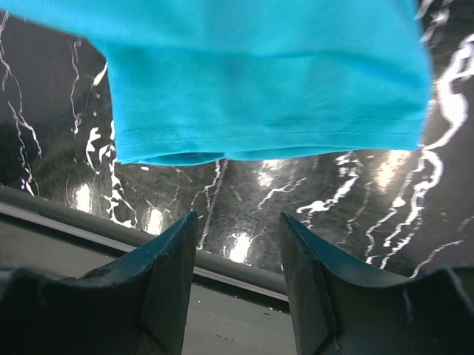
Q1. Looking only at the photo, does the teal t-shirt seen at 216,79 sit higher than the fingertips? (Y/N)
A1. Y.

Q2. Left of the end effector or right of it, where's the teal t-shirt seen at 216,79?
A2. Left.

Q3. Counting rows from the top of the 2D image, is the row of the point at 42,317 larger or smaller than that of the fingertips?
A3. Larger.

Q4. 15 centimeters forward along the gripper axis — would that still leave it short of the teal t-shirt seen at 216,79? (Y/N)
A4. N.

